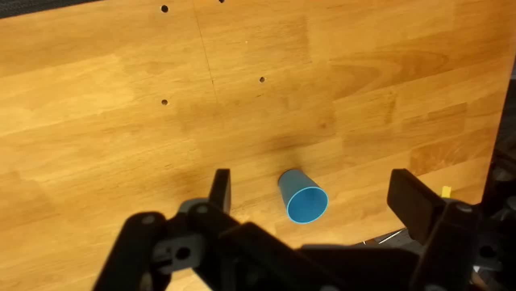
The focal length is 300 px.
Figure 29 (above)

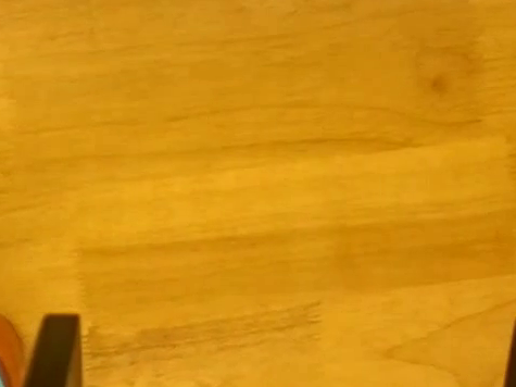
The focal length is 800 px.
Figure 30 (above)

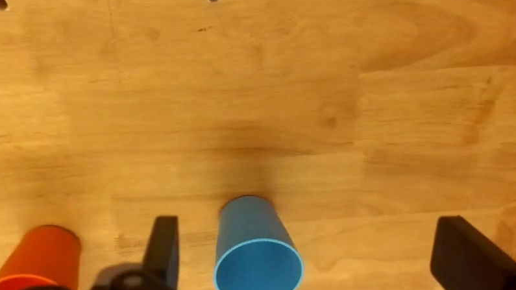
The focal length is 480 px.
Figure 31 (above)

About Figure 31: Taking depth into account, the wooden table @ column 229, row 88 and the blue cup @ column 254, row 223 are 12 centimeters apart.
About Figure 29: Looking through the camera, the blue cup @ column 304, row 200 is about 56 centimeters away.
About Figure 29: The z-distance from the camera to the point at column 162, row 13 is 41 centimeters.
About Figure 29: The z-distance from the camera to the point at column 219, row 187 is 13 centimeters.
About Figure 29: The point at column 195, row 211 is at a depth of 11 centimeters.
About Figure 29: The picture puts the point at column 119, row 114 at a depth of 45 centimeters.
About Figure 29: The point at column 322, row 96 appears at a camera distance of 52 centimeters.
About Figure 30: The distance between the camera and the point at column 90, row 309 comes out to 44 centimeters.
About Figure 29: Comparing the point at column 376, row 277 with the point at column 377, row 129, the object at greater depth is the point at column 377, row 129.
